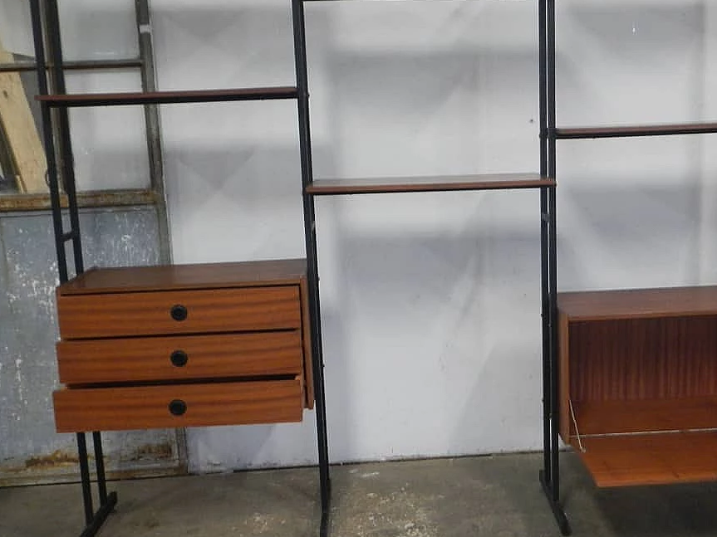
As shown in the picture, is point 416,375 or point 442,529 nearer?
point 442,529

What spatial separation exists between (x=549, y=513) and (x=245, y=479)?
115 cm

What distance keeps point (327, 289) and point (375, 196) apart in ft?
1.32

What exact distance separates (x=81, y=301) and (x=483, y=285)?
1402 millimetres

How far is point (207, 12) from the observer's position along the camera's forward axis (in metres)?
2.60

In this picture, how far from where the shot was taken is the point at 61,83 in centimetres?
240

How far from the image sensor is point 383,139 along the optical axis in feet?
8.67

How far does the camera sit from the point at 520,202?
2.67 m

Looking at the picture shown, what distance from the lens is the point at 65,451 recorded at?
2.87m

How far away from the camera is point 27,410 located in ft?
9.30

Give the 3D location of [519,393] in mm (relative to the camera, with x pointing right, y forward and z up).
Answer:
(640, 2795, -497)

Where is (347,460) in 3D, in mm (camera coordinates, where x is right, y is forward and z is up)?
(-39, 2847, -757)

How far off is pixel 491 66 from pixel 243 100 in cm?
94

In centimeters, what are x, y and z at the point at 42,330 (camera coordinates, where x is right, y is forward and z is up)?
(-117, 279, -23)

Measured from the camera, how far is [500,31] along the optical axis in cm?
256

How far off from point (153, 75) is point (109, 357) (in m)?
1.04

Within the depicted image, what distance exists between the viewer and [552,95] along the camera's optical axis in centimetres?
214

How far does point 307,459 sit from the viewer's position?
285cm

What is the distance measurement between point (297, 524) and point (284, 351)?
0.67 m
